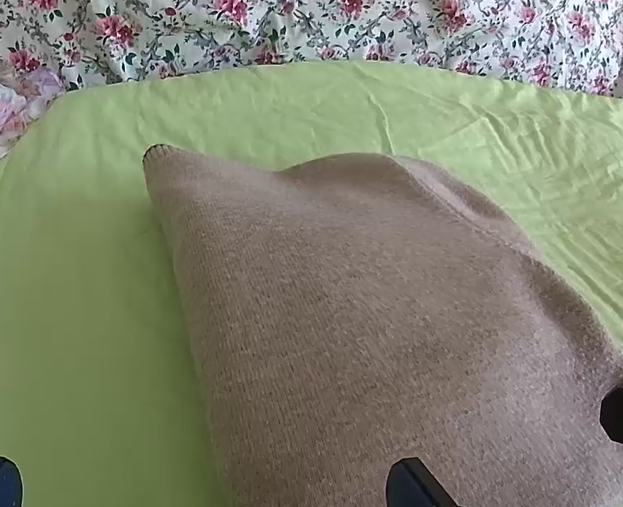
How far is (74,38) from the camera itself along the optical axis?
46.9 cm

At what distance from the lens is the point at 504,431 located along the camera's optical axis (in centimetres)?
17.5

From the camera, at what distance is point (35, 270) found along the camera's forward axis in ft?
0.95

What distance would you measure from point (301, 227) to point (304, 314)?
0.06 meters

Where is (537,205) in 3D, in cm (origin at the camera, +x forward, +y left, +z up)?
(40.7, -23.2, 5.7)

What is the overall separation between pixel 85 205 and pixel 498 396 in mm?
341

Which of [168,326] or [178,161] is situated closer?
[168,326]

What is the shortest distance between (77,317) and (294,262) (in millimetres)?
157

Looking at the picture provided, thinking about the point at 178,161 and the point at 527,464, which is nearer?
the point at 527,464

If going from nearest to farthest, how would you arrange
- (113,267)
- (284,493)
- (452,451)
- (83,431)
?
(284,493)
(452,451)
(83,431)
(113,267)

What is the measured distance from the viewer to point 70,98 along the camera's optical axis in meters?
0.47

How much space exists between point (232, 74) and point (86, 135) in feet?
0.63

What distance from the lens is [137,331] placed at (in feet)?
0.83

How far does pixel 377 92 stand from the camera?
49.7cm

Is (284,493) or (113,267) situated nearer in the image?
(284,493)

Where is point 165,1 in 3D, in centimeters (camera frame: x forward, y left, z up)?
(44.8, 15.0, 30.9)

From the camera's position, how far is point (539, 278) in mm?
239

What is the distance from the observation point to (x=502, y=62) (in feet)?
1.93

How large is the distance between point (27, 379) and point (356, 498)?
208 mm

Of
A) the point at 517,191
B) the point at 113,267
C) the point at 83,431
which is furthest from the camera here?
the point at 517,191

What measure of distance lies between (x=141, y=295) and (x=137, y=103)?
290 mm

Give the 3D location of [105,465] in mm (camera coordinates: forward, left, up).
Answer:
(185, 101, -106)

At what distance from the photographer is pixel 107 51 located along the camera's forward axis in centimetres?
47.9
